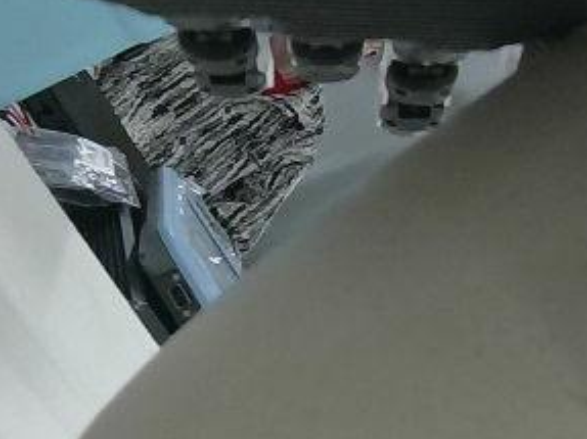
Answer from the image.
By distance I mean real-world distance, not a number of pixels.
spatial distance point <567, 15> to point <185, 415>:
66 millimeters
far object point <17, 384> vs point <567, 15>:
Point <17, 384>
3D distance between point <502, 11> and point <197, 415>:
61 millimeters
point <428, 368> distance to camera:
105 millimeters
